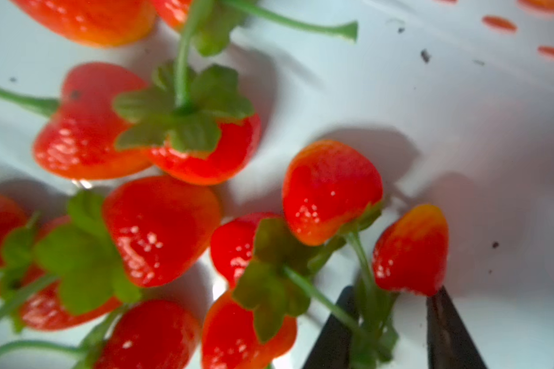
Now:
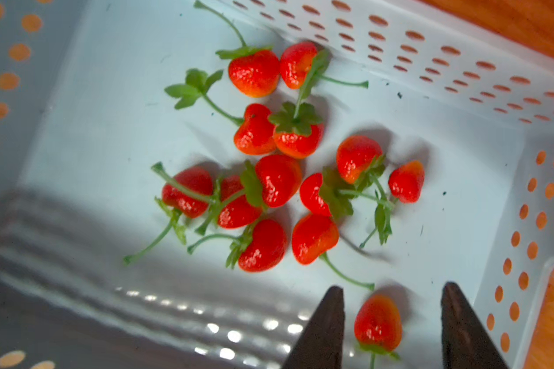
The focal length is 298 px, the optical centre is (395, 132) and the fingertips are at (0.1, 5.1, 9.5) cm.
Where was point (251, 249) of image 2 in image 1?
out of view
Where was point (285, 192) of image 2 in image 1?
[177, 258]
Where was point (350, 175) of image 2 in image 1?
[308, 232]
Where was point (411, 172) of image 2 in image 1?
[425, 236]
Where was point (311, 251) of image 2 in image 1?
out of view
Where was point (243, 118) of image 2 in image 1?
[57, 99]
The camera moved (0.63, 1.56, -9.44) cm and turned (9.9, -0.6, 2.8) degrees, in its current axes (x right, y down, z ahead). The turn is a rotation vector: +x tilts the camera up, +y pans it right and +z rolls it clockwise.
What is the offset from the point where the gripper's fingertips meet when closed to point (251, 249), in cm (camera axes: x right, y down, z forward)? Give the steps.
Match in image 1: out of view, so can't triangulate
Depth ≈ 16.1 cm
Right of the camera ≈ -7.8 cm
Down from the camera ≈ 5.9 cm
Offset = (right, down, depth) − fingertips = (-7.8, 5.9, 16.1) − (0.1, 5.1, 9.5) = (-7.9, 0.8, 6.6) cm
Between the fingers? no
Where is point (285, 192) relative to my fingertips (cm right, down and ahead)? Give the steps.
Match in image 1: (177, 258)
Lens distortion: small
Without the rotation = (177, 258) rotated by (-9.9, 0.6, -2.8) degrees = (169, 335)
Shift in y = 335 − 192 = 143 px
Pixels from centre = 335 − 132 = 203 px
Depth = (focal length × move down − pixels from centre × move ahead) / shift = (298 × 1.56 − 203 × (-9.44)) / 143 = (464.88 − (-1916.32)) / 143 = 2381.2 / 143 = 16.7 cm
Right of the camera ≈ -6.1 cm
Down from the camera ≈ 3.1 cm
Offset = (right, down, depth) − fingertips = (-6.1, 3.1, 16.7) − (0.1, 5.1, 9.5) = (-6.2, -2.0, 7.2) cm
Between the fingers? no
